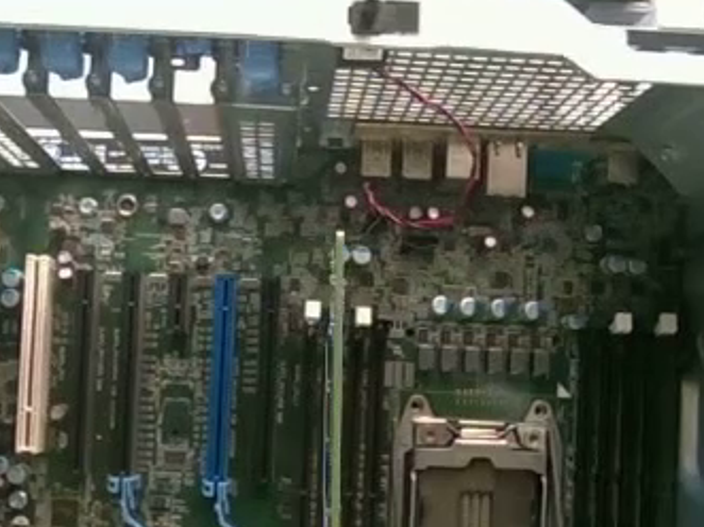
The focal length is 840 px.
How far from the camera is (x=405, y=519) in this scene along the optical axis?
1.193 feet

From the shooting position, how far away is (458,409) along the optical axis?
1.231 feet

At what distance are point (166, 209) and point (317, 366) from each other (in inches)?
3.86

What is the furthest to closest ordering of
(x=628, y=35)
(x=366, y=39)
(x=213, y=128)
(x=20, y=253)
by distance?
(x=20, y=253), (x=213, y=128), (x=628, y=35), (x=366, y=39)

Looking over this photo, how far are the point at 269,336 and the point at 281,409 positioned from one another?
1.29 inches

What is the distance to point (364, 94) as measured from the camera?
0.324 meters

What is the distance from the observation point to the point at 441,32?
0.241 metres

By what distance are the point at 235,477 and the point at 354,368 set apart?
0.235ft

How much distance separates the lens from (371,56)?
0.252 metres

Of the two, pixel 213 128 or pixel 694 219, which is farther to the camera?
pixel 694 219

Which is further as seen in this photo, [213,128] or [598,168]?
[598,168]

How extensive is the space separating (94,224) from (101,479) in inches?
4.50

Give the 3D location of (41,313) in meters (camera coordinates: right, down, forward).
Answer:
(-0.134, 0.021, 0.352)

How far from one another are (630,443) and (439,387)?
0.295 feet

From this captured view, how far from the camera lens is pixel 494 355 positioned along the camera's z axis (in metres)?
0.376

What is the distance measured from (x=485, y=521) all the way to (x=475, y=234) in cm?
12.9

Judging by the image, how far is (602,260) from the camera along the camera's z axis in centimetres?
39.1

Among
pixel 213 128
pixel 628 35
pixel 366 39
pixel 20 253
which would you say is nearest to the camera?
pixel 366 39

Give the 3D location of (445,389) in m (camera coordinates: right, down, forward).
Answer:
(0.042, 0.057, 0.376)

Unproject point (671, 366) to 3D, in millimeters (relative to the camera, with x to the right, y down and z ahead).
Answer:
(143, 47, 385)

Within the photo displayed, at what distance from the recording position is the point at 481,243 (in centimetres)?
38.5

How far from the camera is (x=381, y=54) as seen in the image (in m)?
0.250

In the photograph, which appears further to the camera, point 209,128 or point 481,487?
point 481,487
